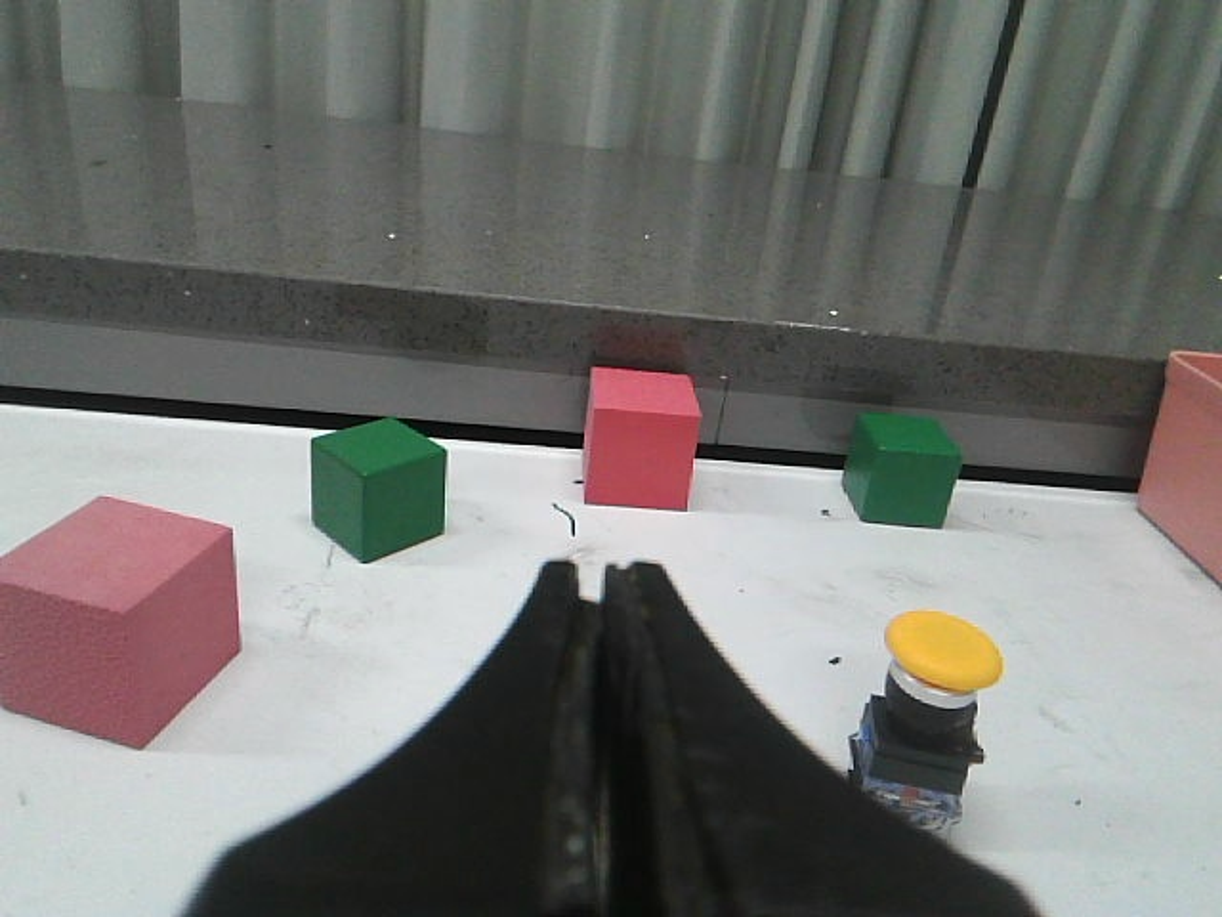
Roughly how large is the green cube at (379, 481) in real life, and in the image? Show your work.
Physical size: about 6.9 cm
Edge pixels: (379, 421), (379, 556)
Size in the image = 556 - 421 = 135 px
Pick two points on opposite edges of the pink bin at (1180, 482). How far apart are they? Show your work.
Physical size: about 11.4 cm
Edge pixels: (1179, 352), (1179, 547)
Size in the image = 547 - 352 = 195 px
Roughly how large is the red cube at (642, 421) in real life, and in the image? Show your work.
Physical size: about 7.7 cm
Edge pixels: (635, 505), (647, 373)
Size in the image = sqrt((647 - 635)^2 + (505 - 373)^2) = 133 px
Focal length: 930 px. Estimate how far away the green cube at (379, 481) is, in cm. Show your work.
Depth = focal length * physical size / size in the image = 930 * 6.9 / 135 = 47.5 cm
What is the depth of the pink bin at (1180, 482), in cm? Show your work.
Depth = focal length * physical size / size in the image = 930 * 11.4 / 195 = 54.4 cm
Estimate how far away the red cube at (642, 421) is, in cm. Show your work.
Depth = focal length * physical size / size in the image = 930 * 7.7 / 133 = 53.8 cm
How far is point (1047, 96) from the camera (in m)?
1.147
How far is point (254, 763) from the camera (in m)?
0.336
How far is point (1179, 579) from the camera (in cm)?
52.1
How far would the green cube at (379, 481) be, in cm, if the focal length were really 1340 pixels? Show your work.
Depth = focal length * physical size / size in the image = 1340 * 6.9 / 135 = 68.5 cm
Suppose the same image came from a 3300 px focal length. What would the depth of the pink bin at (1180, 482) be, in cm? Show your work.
Depth = focal length * physical size / size in the image = 3300 * 11.4 / 195 = 192.9 cm
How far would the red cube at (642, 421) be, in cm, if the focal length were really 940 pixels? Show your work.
Depth = focal length * physical size / size in the image = 940 * 7.7 / 133 = 54.4 cm
